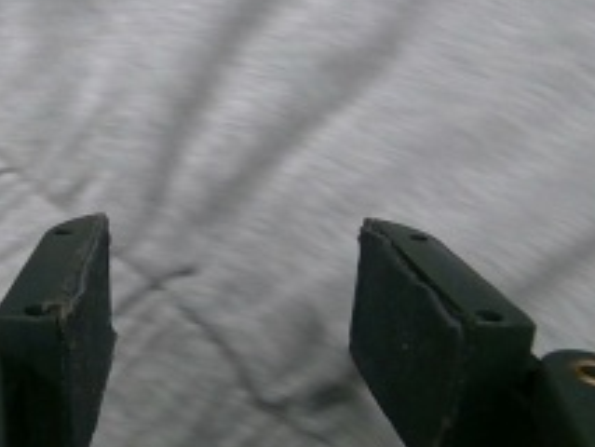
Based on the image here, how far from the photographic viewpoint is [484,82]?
0.611ft

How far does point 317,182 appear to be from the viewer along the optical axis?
0.16 m

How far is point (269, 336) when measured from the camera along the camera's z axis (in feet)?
0.43

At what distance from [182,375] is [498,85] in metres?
0.12

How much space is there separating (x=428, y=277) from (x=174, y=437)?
55 mm

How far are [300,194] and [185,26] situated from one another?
0.07m

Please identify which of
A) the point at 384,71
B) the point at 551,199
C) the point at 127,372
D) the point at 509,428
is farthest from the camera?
the point at 384,71

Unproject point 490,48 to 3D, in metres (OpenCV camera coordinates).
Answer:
(0.055, -0.051, 0.193)

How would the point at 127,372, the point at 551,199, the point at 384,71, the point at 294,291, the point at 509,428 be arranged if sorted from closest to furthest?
the point at 509,428 → the point at 127,372 → the point at 294,291 → the point at 551,199 → the point at 384,71

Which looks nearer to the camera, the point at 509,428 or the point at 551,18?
the point at 509,428

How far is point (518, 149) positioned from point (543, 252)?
3.7 cm

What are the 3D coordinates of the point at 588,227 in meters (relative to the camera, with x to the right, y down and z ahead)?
(0.066, 0.001, 0.155)

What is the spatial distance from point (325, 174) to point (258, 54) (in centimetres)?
4.5

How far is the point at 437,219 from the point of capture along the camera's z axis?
15.9 centimetres

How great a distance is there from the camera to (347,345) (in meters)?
0.12

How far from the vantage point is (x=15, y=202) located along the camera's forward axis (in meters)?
0.15

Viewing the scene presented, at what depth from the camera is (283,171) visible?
0.16 metres

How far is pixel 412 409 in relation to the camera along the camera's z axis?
0.09 metres

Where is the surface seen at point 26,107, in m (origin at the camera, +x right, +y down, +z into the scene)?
(-0.079, -0.034, 0.168)

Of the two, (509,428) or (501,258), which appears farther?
(501,258)

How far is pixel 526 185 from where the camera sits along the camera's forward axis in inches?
6.54

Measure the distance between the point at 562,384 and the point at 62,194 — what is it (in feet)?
0.41

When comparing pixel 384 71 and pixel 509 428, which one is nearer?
pixel 509 428
